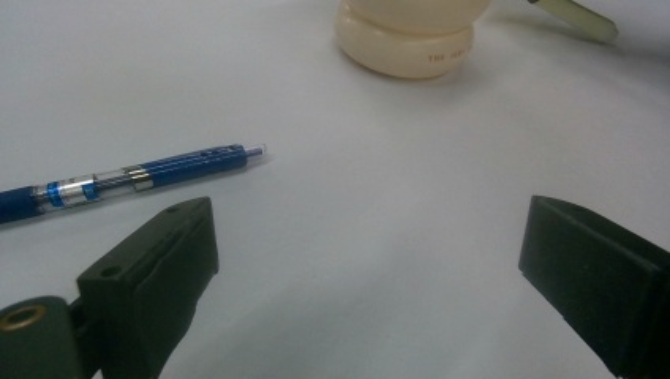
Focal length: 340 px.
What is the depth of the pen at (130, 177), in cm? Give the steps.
Actual size ≈ 1.1 cm
Opposite edges: (128, 166), (134, 191)
Size in pixels = √((134 - 128)² + (191 - 166)²) = 26 px
Depth = focal length × actual size / size in pixels = 340 × 1.1 / 26 = 14.4 cm
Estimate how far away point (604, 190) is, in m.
0.19
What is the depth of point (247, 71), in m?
0.23
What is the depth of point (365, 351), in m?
0.12
